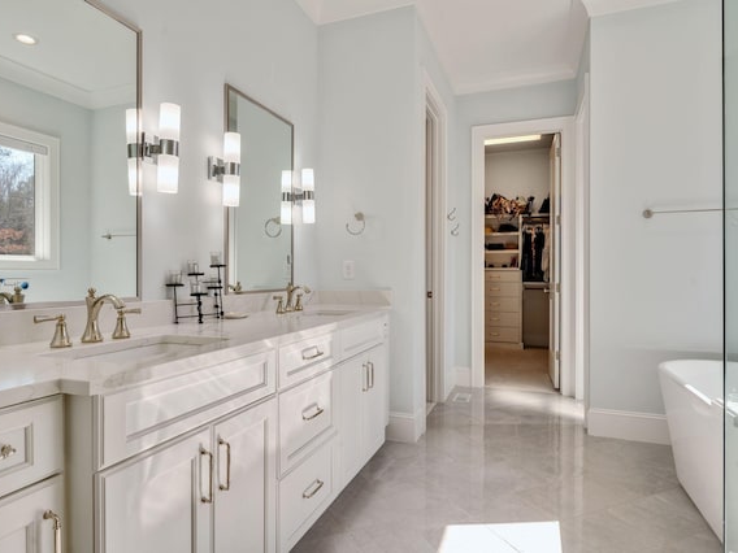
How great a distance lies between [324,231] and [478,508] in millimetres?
1905

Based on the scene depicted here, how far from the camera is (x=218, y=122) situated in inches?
85.4

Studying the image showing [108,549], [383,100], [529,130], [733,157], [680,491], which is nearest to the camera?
[108,549]

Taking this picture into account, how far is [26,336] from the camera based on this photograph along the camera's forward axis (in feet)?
4.32

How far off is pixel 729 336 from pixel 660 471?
5.75 feet

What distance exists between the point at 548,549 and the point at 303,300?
183 cm

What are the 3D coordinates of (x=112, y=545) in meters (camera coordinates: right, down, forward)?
(-0.53, 0.56, 0.93)

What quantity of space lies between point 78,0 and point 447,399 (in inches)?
141

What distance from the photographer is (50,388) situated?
2.87 feet

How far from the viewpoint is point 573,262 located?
13.3ft

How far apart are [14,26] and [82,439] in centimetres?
122

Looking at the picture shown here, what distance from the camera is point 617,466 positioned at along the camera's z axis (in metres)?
2.66

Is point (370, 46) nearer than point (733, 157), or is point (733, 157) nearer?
point (733, 157)

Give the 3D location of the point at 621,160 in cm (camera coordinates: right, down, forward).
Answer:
(169, -78, 313)

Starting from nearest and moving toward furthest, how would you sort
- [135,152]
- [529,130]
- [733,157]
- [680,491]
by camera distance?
[733,157], [135,152], [680,491], [529,130]

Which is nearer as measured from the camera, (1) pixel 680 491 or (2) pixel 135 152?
(2) pixel 135 152

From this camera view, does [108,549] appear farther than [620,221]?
No

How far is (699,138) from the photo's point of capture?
2992 millimetres

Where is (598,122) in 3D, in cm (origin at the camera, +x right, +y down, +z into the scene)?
(156, -105, 318)

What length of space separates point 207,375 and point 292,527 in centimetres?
78

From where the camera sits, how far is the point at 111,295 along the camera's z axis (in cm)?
145

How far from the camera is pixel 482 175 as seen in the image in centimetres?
443

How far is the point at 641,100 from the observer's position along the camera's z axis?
3084 millimetres
